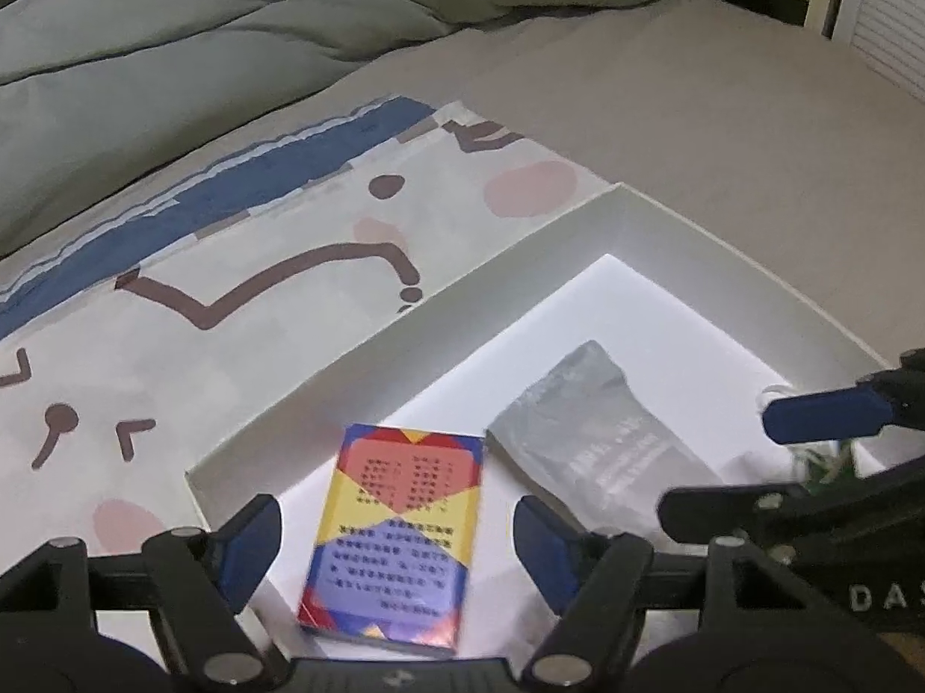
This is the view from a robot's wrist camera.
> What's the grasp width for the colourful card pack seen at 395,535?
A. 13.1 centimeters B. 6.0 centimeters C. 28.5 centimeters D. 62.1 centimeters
B.
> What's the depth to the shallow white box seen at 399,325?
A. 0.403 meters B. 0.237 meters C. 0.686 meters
B.
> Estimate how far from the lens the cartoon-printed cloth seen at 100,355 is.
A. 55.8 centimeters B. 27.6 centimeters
B.
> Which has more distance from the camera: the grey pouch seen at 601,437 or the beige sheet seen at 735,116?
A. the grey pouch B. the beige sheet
B.
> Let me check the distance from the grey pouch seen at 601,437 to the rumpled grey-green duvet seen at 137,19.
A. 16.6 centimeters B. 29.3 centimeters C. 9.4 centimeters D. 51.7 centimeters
D.
